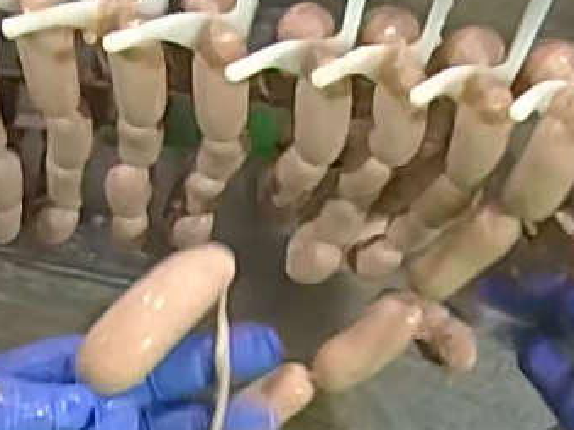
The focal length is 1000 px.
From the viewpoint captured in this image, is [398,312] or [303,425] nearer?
[398,312]

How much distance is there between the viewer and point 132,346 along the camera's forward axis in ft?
1.079

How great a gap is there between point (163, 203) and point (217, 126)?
7.94 inches

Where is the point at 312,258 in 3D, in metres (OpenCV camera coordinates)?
(0.014, 0.024, 0.570)

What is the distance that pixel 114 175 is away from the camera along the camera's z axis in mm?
515

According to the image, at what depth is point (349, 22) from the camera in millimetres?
408

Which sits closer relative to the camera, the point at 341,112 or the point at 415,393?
the point at 341,112

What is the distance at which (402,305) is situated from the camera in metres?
0.456

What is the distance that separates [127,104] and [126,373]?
5.73 inches

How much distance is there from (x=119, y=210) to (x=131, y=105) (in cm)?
12.2

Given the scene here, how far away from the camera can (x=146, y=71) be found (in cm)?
41.7

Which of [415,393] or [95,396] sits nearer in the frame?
[95,396]

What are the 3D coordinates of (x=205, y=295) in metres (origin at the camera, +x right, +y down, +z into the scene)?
(-0.028, 0.028, 0.344)

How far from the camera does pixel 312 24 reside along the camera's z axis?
41.0 centimetres

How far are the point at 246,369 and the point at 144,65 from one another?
13.5cm

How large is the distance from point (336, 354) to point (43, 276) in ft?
0.966

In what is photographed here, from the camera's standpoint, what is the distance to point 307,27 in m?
0.408

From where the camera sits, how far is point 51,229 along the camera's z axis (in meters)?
0.580

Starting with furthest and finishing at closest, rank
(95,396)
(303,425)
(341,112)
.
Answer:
1. (303,425)
2. (341,112)
3. (95,396)

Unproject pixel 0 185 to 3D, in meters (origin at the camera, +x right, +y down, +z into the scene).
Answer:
(-0.157, -0.016, 0.538)

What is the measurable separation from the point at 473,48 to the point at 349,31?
0.051 m

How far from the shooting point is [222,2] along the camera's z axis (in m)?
0.408

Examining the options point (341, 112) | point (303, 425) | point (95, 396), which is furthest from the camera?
point (303, 425)
